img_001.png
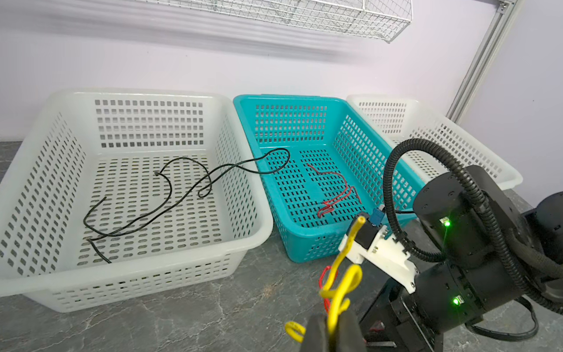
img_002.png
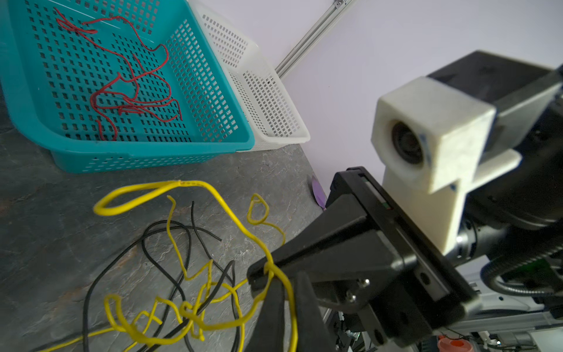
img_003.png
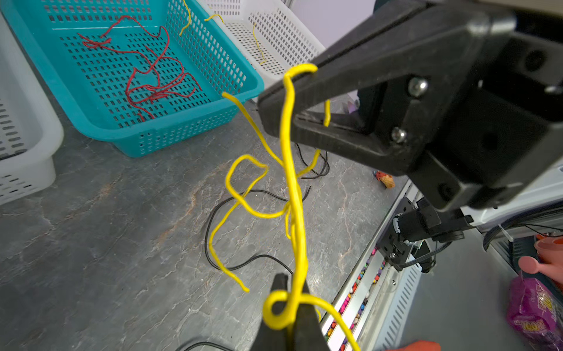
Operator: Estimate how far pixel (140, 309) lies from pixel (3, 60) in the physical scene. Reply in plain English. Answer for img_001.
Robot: Approximately 17.2 in.
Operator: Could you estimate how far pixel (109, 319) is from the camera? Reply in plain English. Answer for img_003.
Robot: It's about 8.9 in away.
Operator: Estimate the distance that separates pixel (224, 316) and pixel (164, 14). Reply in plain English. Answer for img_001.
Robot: Around 18.7 in.
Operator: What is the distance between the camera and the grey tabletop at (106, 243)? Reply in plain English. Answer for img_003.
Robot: The camera is 10.0 in from the grey tabletop at (106, 243).
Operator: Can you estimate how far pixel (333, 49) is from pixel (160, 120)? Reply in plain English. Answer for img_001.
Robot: Around 15.6 in, point to point.
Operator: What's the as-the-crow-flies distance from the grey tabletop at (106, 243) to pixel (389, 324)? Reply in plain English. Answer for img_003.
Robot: Roughly 18.6 in in a straight line.
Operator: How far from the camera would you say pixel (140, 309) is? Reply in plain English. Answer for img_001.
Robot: Maybe 15.2 in.
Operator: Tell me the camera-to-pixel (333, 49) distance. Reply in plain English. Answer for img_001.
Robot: It's about 26.5 in away.
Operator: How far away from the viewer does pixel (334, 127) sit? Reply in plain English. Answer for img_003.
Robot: About 3.9 in.
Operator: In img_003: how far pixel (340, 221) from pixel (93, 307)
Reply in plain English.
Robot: I get 15.4 in.
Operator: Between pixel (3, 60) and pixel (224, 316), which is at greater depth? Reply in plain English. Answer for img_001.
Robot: Pixel (3, 60) sits farther back.
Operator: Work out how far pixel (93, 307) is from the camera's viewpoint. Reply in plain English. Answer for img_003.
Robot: 8.8 in, roughly.
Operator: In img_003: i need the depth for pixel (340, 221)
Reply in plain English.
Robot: Its depth is about 16.6 in.
